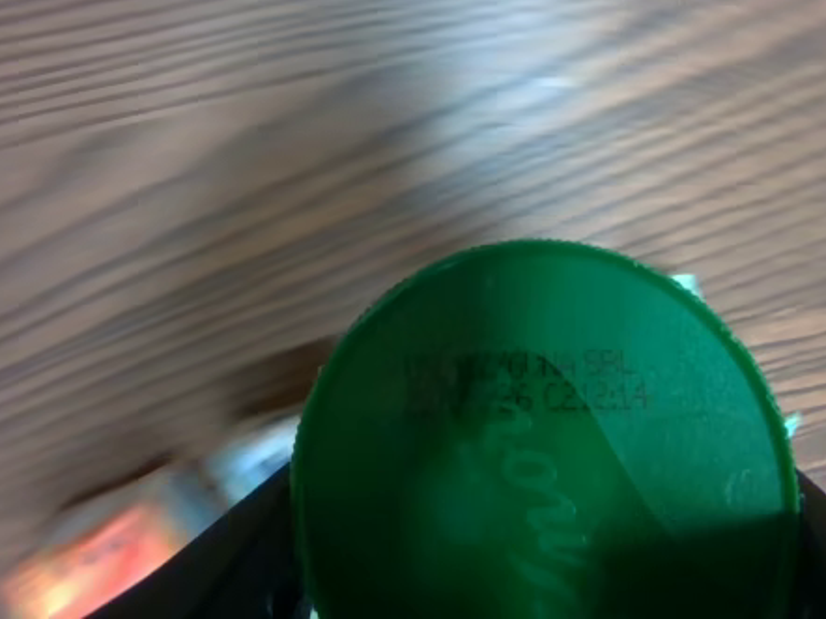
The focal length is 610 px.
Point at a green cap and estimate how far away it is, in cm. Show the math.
Position in the image: (544, 472)
Opposite edges: (301, 430), (783, 430)
Size in the image = 783 - 301 = 482 px
Real size: about 6.0 cm
Distance from the camera = focal length * real size / size in the image = 610 * 6.0 / 482 = 7.6 cm
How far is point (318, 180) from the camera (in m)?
0.202
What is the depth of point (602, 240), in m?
0.221
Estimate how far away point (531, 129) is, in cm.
20.8
